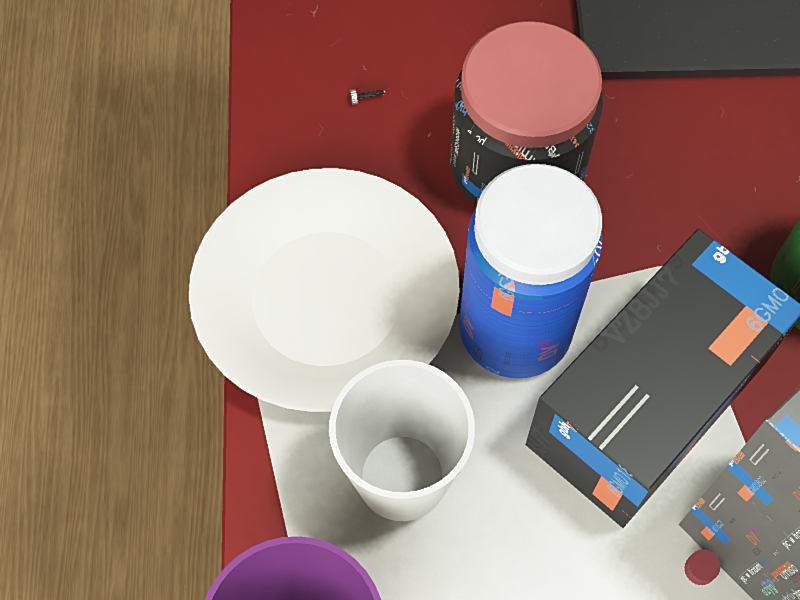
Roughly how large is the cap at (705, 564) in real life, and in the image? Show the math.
Physical size ≈ 1.9 cm
Opposite edges: (690, 580), (714, 555)
Size in the image = √((714 − 690)² + (580 − 555)²) = 35 px
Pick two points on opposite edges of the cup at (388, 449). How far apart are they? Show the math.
Physical size ≈ 7.3 cm
Opposite edges: (359, 493), (440, 371)
Size in the image = √((440 − 359)² + (493 − 371)²) = 146 px
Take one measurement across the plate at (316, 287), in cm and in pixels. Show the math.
Physical size ≈ 15.6 cm
Opposite edges: (201, 343), (441, 227)
Size in the image = √((441 − 201)² + (343 − 227)²) = 267 px
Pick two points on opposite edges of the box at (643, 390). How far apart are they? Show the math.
Physical size ≈ 14.9 cm
Opposite edges: (567, 479), (750, 267)
Size in the image = √((750 − 567)² + (479 − 267)²) = 280 px
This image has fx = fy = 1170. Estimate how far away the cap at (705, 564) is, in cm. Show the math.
Distance from the camera = focal length × physical size / size in the image = 1170 × 1.9 / 35 = 63.5 cm
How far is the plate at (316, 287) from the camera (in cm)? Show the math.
Distance from the camera = focal length × physical size / size in the image = 1170 × 15.6 / 267 = 68.4 cm
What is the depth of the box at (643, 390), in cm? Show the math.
Distance from the camera = focal length × physical size / size in the image = 1170 × 14.9 / 280 = 62.3 cm
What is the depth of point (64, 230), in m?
1.56
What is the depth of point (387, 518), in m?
0.64
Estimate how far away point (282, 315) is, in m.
0.69
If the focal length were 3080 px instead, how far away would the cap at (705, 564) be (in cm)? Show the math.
Distance from the camera = focal length × physical size / size in the image = 3080 × 1.9 / 35 = 167.2 cm
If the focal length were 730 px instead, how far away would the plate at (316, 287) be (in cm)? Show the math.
Distance from the camera = focal length × physical size / size in the image = 730 × 15.6 / 267 = 42.7 cm
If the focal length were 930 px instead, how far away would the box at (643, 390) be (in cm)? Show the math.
Distance from the camera = focal length × physical size / size in the image = 930 × 14.9 / 280 = 49.5 cm
